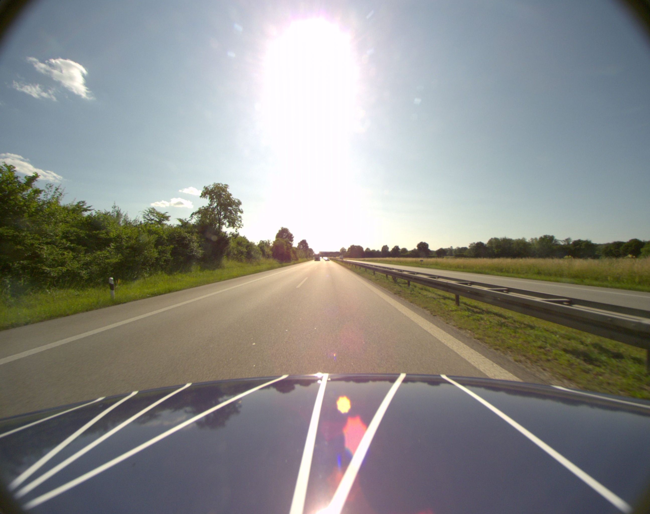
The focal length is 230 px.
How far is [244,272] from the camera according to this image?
2506cm

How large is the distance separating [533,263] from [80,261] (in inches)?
1401

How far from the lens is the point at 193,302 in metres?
8.99

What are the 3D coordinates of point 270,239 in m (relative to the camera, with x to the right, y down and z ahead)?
(-17.96, -6.34, 73.42)

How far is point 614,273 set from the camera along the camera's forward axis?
1592 centimetres

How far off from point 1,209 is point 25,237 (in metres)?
1.23

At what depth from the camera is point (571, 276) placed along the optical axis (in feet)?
59.9

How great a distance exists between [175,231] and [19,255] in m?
10.2

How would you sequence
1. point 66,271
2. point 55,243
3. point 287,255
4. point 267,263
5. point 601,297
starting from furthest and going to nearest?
point 287,255
point 267,263
point 55,243
point 66,271
point 601,297

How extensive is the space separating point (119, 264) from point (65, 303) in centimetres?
495

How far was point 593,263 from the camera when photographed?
17436mm

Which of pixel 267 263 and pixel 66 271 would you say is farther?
pixel 267 263

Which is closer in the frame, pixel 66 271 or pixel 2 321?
pixel 2 321

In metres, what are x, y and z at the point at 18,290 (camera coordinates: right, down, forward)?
(-12.12, 1.21, 9.00)

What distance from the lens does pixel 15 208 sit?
10.7 m

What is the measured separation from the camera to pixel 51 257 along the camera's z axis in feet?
34.7

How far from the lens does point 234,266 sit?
2915cm

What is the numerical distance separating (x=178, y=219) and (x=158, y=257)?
52.9 ft

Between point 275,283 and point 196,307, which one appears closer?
point 196,307

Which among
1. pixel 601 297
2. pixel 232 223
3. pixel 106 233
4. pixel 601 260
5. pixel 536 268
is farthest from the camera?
pixel 232 223

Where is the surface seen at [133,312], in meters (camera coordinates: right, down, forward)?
(-6.40, 1.76, 7.59)

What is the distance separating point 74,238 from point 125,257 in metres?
2.47

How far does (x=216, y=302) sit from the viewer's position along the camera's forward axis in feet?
29.4
